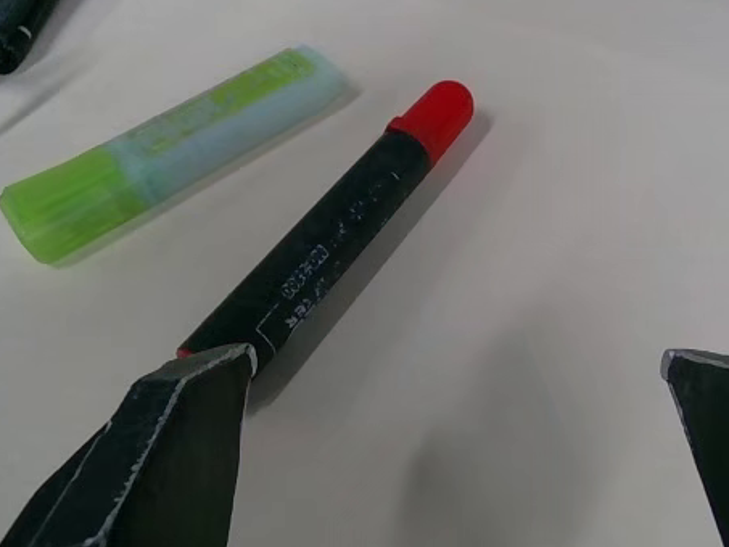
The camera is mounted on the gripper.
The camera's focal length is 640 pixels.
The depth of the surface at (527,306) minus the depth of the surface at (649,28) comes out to -7.5 cm.
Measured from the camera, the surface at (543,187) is 20.8 cm away.
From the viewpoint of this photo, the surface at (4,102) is 25.3 cm away.
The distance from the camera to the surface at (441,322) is 17.8 cm.
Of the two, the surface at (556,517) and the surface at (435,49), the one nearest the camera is the surface at (556,517).
